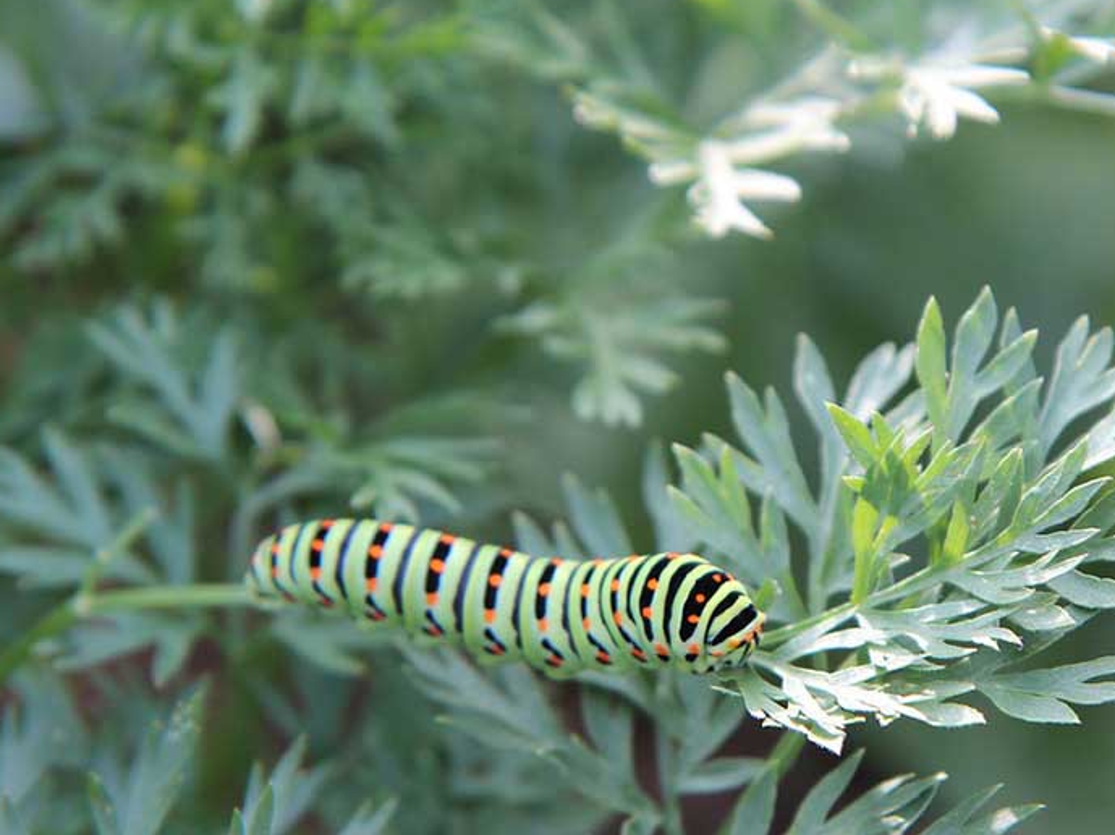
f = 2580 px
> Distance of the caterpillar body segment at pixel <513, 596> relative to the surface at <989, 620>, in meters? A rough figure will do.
Roughly 0.04 m.
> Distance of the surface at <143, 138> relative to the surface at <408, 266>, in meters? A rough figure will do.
Roughly 0.04 m.
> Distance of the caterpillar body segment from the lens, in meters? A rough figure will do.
Roughly 0.20 m.
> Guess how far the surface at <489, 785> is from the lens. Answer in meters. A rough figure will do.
Roughly 0.23 m.
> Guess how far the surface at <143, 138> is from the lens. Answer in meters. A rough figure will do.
Roughly 0.26 m.
